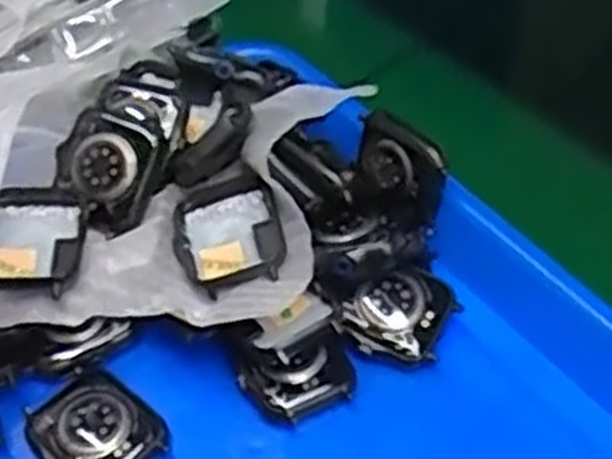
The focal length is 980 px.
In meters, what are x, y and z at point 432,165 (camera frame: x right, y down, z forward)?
(0.048, -0.024, 0.371)

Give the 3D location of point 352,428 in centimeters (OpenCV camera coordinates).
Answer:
(1.6, 7.0, 34.4)

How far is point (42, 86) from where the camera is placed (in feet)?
1.273

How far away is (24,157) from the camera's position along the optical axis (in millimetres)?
387

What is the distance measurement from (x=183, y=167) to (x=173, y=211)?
0.018m

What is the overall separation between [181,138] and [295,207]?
5.8 centimetres

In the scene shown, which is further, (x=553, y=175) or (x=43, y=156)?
(x=553, y=175)

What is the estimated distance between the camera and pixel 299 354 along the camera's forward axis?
345 millimetres

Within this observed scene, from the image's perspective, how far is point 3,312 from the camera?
33.9cm

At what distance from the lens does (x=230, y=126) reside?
35.7cm

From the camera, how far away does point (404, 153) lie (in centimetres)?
37.8

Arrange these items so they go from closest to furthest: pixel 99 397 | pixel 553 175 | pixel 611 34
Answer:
pixel 99 397, pixel 611 34, pixel 553 175

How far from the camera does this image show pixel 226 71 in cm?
39.6

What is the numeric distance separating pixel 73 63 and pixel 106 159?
54 mm

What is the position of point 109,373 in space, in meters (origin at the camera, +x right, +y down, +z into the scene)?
(-0.072, 0.053, 0.361)

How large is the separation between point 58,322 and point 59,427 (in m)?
0.036

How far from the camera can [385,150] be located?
0.381m

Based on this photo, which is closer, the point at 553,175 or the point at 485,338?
the point at 485,338

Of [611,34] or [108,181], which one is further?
[611,34]

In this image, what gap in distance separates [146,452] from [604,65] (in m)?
0.697

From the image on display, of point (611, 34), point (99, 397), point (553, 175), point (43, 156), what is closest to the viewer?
point (99, 397)

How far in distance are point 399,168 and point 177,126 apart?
0.086m

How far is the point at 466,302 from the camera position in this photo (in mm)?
364
